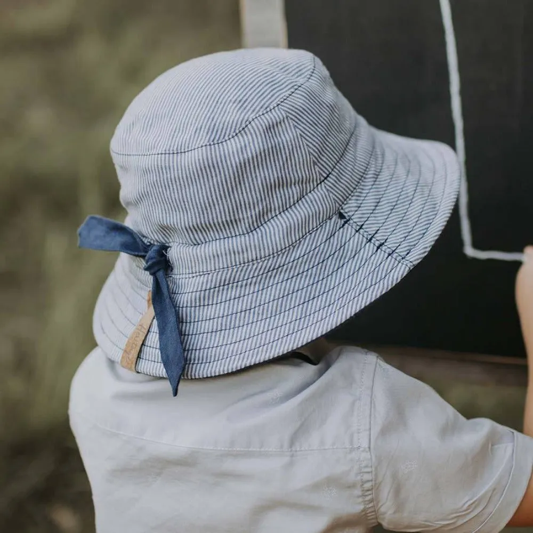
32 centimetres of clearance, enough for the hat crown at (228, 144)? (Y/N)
Y.
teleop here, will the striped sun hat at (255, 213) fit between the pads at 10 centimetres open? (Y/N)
N.
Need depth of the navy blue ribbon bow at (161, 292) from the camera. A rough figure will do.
72 centimetres.
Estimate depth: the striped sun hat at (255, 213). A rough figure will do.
71 centimetres.
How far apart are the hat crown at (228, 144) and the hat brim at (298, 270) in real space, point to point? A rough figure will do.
10 centimetres.
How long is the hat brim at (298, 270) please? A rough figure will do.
28 centimetres.
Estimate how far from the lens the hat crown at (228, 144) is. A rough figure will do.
69 centimetres.
